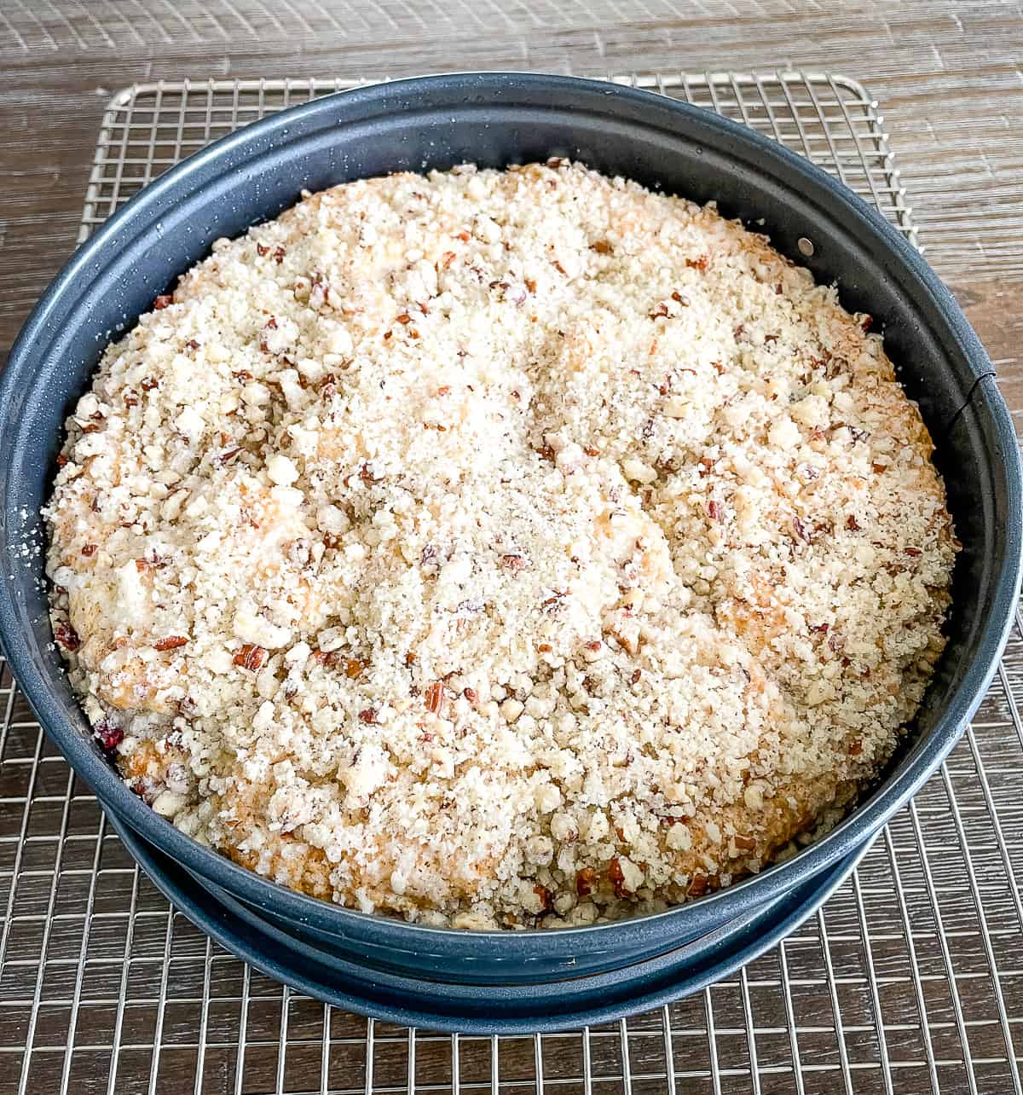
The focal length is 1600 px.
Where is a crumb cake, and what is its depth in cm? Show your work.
Pixel: (498, 547)
Opposite edges: (51, 541), (950, 561)
Apparent size = √((950 − 51)² + (561 − 541)²) = 899 px
Physical size ≈ 22.3 cm
Distance = focal length × physical size / apparent size = 1600 × 22.3 / 899 = 39.7 cm
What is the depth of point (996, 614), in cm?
37.2
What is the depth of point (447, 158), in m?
0.471
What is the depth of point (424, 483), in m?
0.400
